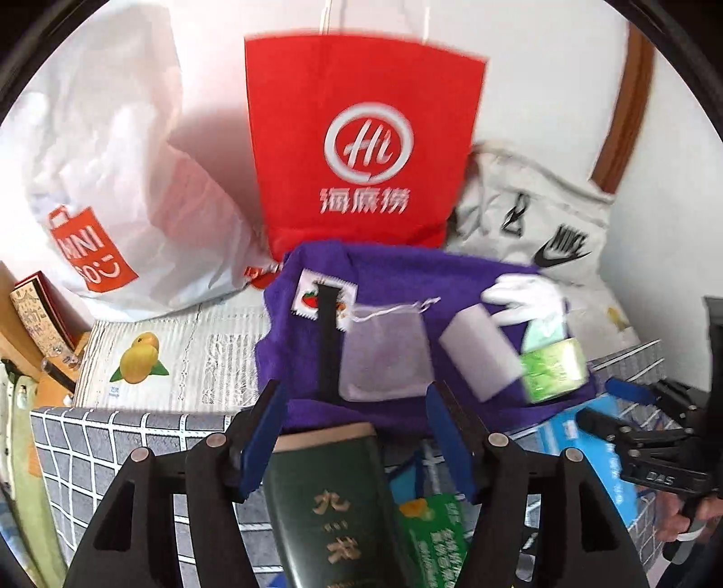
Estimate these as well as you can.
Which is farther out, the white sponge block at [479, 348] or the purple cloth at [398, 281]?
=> Farther: the purple cloth
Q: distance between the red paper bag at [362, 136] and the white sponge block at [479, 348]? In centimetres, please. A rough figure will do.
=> Somewhere around 22cm.
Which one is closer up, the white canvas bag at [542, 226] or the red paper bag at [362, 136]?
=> Should be the red paper bag.
